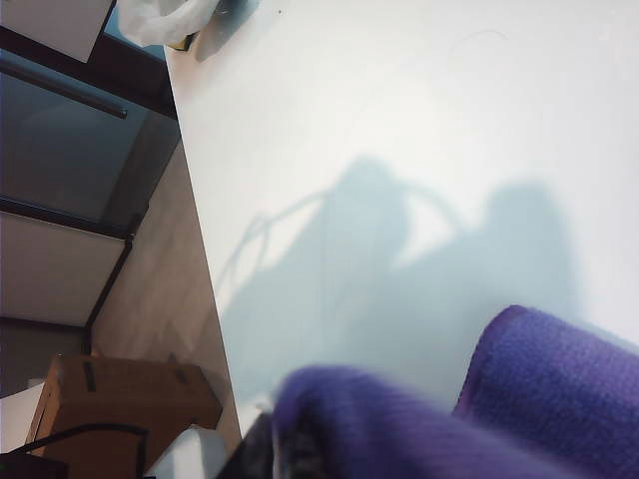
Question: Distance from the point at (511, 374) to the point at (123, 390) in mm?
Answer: 1811 millimeters

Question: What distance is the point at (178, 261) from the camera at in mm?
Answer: 2652 millimeters

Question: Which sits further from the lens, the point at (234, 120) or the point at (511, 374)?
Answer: The point at (234, 120)

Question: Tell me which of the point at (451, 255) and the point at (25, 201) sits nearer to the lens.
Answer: The point at (451, 255)

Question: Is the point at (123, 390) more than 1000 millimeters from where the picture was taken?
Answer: Yes

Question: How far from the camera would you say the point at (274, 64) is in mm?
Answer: 389 millimeters

